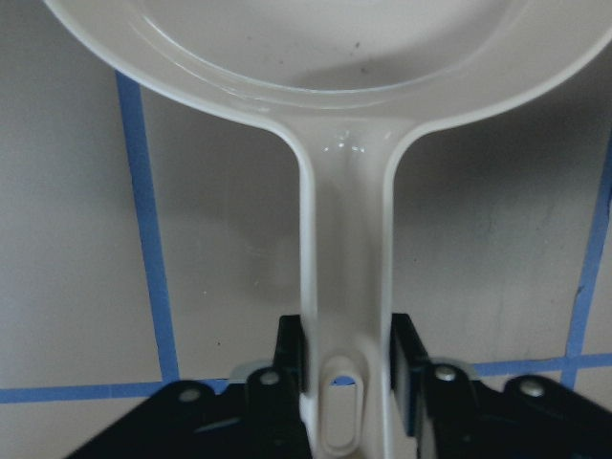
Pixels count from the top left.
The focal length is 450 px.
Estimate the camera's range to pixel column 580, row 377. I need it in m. Somewhere near 0.275 metres.
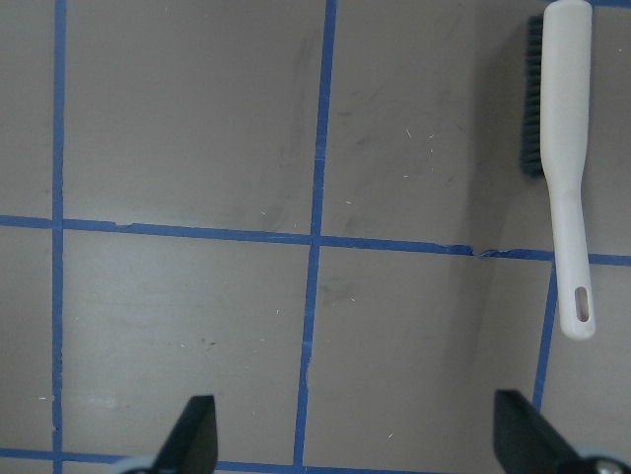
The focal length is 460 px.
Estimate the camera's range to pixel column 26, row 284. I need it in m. Somewhere near 0.440 metres.
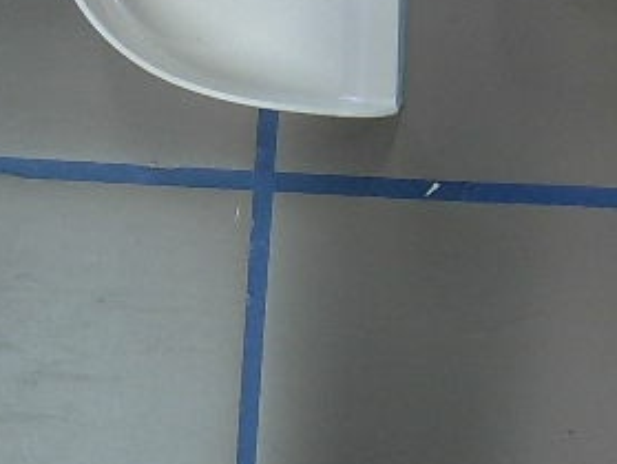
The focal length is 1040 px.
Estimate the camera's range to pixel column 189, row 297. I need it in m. Somewhere near 0.514 metres.
